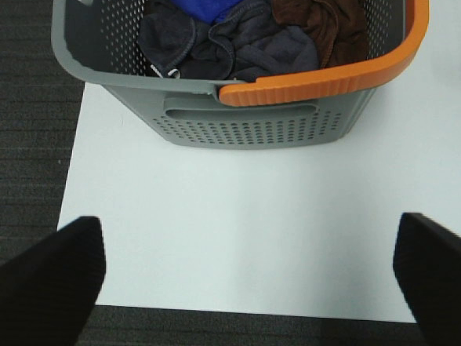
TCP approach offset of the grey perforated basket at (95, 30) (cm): 24
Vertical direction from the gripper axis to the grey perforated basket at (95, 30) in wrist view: up
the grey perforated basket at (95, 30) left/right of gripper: left
